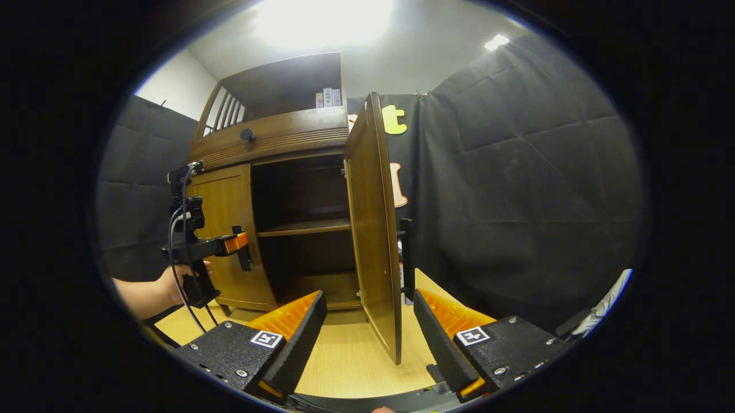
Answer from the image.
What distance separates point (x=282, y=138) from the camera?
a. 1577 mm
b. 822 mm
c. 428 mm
c
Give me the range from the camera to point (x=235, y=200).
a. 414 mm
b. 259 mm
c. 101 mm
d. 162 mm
a
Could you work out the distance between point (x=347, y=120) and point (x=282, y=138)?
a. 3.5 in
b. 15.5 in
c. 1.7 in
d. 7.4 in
d
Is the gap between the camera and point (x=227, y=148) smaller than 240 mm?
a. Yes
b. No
b
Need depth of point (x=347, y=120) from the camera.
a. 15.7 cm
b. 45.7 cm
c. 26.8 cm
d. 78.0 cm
b
